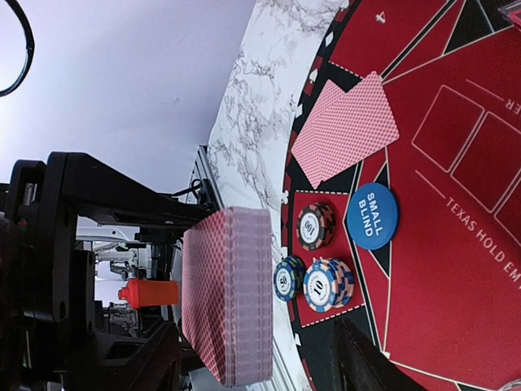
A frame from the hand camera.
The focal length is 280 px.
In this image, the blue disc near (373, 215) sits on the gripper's right.
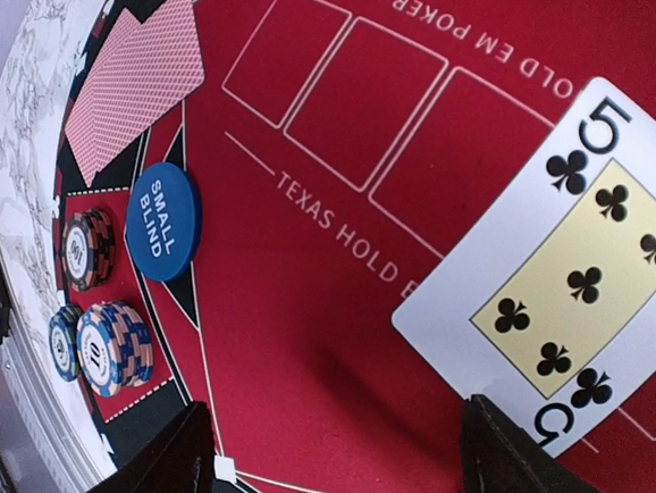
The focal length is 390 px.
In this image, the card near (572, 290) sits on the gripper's right.
